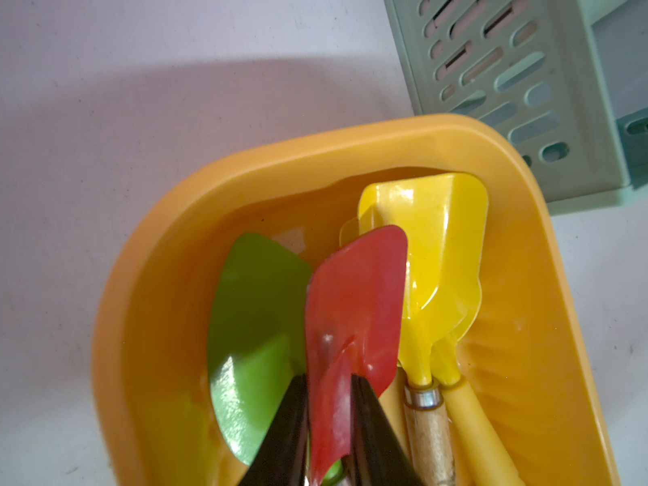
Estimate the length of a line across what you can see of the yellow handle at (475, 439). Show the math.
Real span ≈ 1.9 cm
Opposite edges: (463, 446), (494, 430)
Span in the image = √((494 − 463)² + (446 − 430)²) = 35 px
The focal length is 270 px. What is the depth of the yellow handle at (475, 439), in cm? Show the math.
Distance from the camera = focal length × real span / span in the image = 270 × 1.9 / 35 = 14.7 cm
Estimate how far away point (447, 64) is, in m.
0.154
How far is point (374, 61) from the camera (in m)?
0.171
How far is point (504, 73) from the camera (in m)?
0.126
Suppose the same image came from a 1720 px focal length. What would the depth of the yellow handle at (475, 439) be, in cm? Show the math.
Distance from the camera = focal length × real span / span in the image = 1720 × 1.9 / 35 = 93.4 cm
